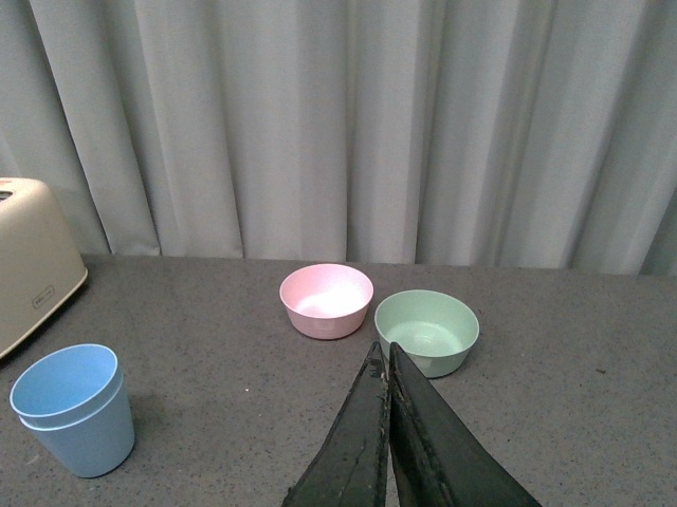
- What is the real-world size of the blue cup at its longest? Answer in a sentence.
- Lengthwise, the blue cup comes in at around 11.5cm.
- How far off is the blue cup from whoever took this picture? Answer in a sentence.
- The camera sees the blue cup at a depth of 32.8cm.
